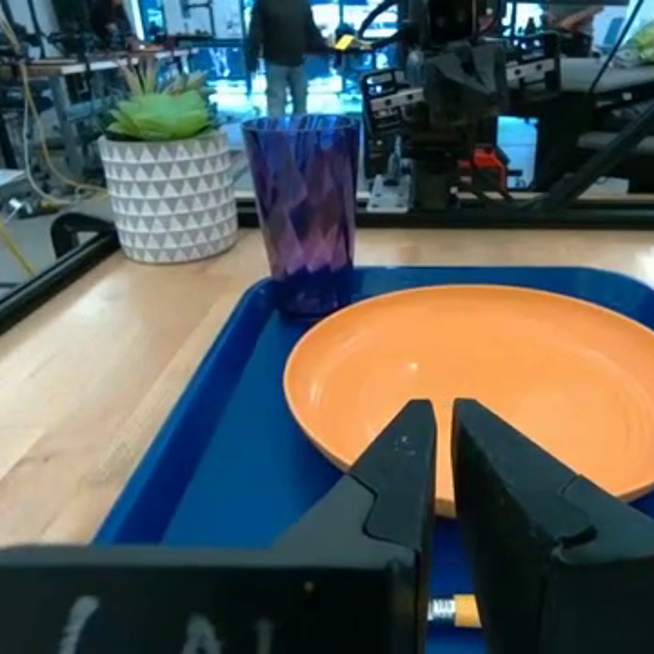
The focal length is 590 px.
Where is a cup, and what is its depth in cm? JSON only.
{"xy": [300, 146], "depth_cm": 43.1}
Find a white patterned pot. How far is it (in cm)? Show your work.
Location: (171, 180)
Endpoints: (112, 203), (233, 192)
Apparent size = sqrt((233 - 112)**2 + (203 - 192)**2) = 121 px
Real size ~ 12.6 cm
Distance from the camera = focal length * real size / apparent size = 590 * 12.6 / 121 = 61.4 cm
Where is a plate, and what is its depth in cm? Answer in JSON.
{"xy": [529, 351], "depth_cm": 44.6}
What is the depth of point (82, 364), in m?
0.46
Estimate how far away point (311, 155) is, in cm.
43.6
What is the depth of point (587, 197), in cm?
81.8
